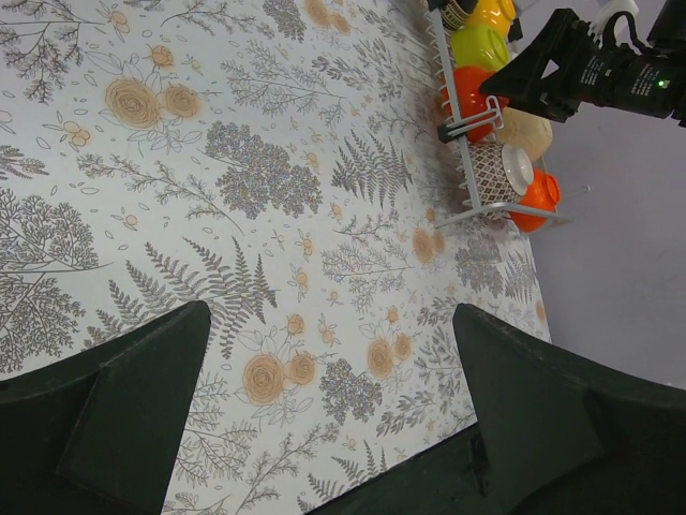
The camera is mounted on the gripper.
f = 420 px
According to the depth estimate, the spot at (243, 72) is 40.0 centimetres from the camera.
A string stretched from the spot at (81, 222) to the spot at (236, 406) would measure 17.1 centimetres.
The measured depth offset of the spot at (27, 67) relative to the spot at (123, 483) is 18.2 centimetres.
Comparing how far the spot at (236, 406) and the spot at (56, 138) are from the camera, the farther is the spot at (236, 406).
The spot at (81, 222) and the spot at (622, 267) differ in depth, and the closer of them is the spot at (81, 222).
